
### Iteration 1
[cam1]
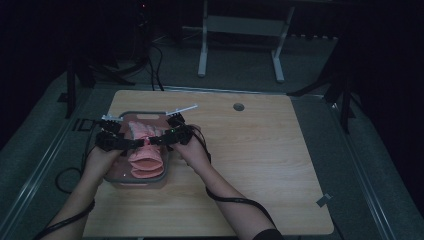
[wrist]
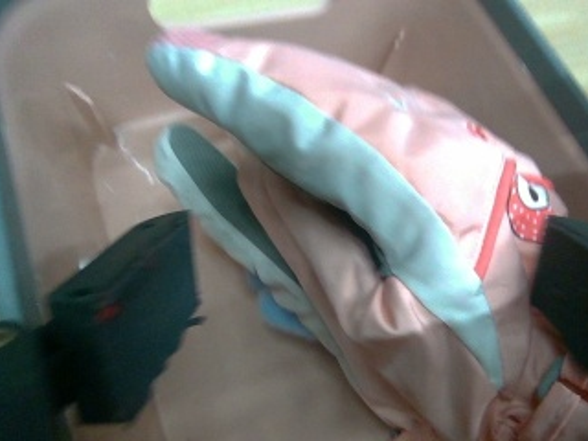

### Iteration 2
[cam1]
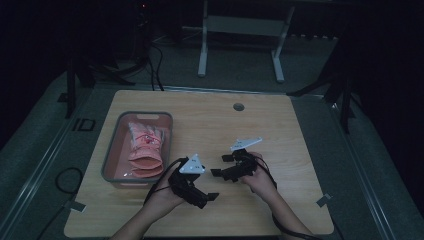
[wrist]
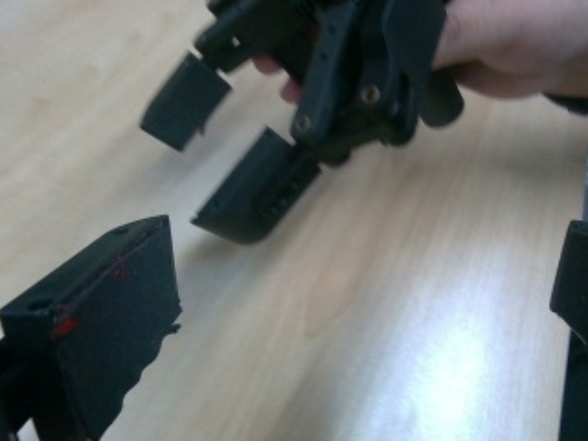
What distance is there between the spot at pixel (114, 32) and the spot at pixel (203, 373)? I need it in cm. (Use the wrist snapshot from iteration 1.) 13.9 cm
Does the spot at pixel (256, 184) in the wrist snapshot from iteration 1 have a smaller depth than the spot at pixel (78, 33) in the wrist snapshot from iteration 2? Yes
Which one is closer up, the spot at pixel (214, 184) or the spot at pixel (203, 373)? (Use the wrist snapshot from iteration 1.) The spot at pixel (214, 184)
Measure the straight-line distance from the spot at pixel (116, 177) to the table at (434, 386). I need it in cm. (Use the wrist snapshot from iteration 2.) 20.8 cm
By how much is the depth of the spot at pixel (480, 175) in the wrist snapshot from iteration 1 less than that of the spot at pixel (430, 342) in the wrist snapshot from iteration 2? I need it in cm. 11.7 cm
